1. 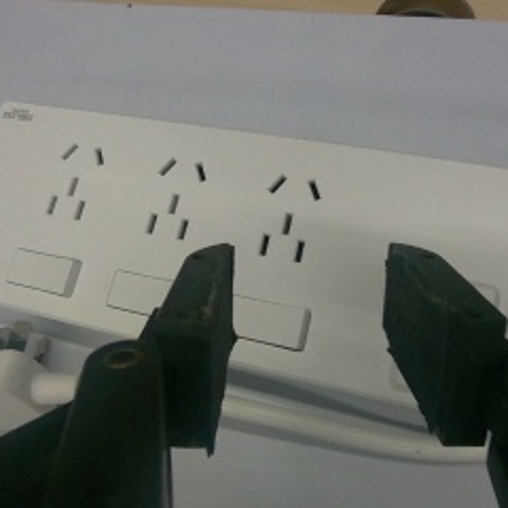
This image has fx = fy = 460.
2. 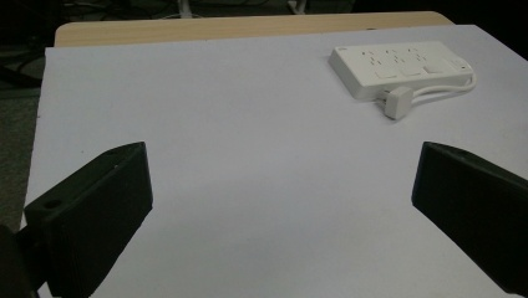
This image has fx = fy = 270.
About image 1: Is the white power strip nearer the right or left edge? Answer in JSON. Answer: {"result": "left"}
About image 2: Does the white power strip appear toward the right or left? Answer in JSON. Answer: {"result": "right"}
